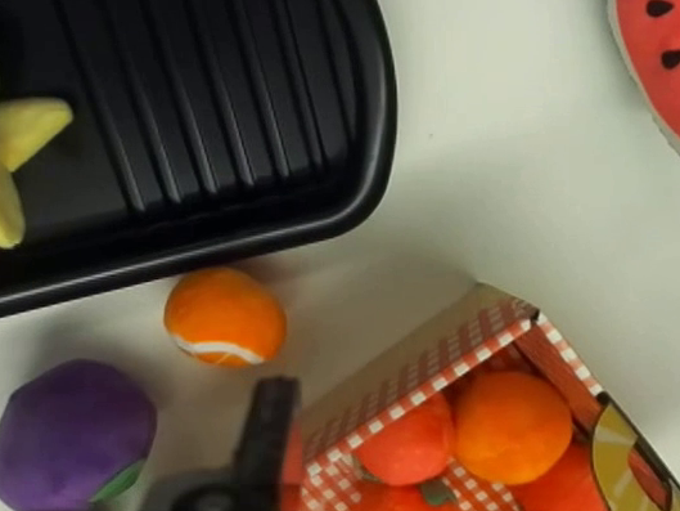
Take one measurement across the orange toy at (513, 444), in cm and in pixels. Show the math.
Real size ~ 5.5 cm
Opposite edges: (512, 486), (516, 371)
Size in pixels = sqrt((516 - 512)**2 + (486 - 371)**2) = 115 px
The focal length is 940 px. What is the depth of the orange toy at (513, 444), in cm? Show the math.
Distance from the camera = focal length * real size / size in pixels = 940 * 5.5 / 115 = 45.0 cm
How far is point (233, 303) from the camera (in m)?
0.417
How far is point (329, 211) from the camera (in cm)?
42.4
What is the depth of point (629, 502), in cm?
37.8
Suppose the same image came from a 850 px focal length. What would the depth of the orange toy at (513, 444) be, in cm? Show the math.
Distance from the camera = focal length * real size / size in pixels = 850 * 5.5 / 115 = 40.7 cm
